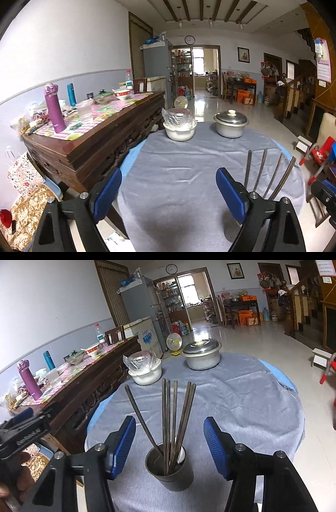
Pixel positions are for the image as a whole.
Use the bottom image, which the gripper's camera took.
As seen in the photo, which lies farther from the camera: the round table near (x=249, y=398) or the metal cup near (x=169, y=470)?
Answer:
My answer is the round table.
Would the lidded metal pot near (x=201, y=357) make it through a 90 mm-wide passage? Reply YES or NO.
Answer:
NO
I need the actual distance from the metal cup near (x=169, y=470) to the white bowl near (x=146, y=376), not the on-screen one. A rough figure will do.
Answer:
521 mm
